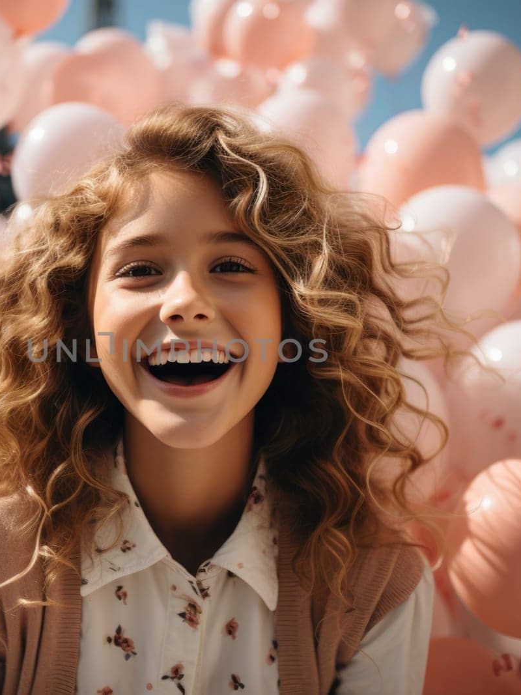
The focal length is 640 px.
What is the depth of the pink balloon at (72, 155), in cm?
184.9
